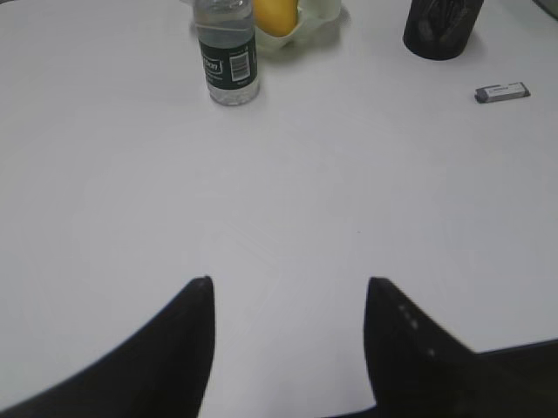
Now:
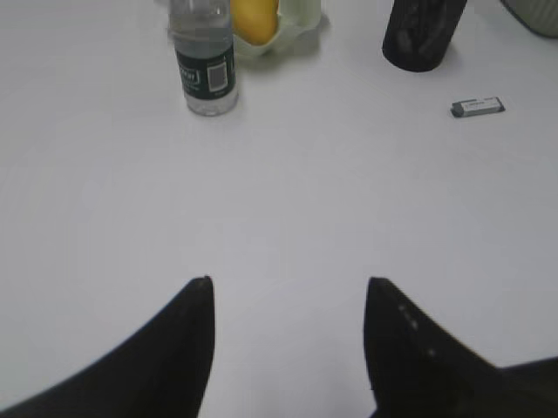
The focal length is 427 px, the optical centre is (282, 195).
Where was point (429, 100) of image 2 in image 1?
[451, 87]
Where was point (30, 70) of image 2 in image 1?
[62, 66]
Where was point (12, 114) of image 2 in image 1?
[45, 107]
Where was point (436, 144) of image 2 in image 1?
[459, 130]
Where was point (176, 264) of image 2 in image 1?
[201, 246]
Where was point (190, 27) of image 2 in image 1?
[213, 17]
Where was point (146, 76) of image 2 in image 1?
[171, 69]
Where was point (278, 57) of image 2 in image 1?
[299, 49]
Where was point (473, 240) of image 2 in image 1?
[498, 224]
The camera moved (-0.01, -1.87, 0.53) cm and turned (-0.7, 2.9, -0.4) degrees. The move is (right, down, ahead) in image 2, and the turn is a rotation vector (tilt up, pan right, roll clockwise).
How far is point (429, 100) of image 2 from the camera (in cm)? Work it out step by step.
Match in image 1: (451, 87)
Lens distortion: small
Corrected for the turn = (451, 87) rotated by (0.7, -2.9, 0.4) degrees = (428, 85)
Shift in y = 85 - 100 = -15 px
Pixels from centre = 85 - 195 = -110 px
Depth = (focal length * move down - pixels from centre * move ahead) / shift = (427 * (-1.87) - (-110) * 0.53) / (-15) = (-798.49 - (-58.3)) / (-15) = -740.19 / (-15) = 49.3 cm
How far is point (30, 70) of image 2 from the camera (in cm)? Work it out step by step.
Match in image 1: (62, 66)
Lens distortion: small
Corrected for the turn = (62, 66) rotated by (0.7, -2.9, 0.4) degrees = (34, 55)
Shift in y = 55 - 70 = -15 px
Pixels from centre = 55 - 195 = -140 px
Depth = (focal length * move down - pixels from centre * move ahead) / shift = (427 * (-1.87) - (-140) * 0.53) / (-15) = (-798.49 - (-74.2)) / (-15) = -724.29 / (-15) = 48.3 cm
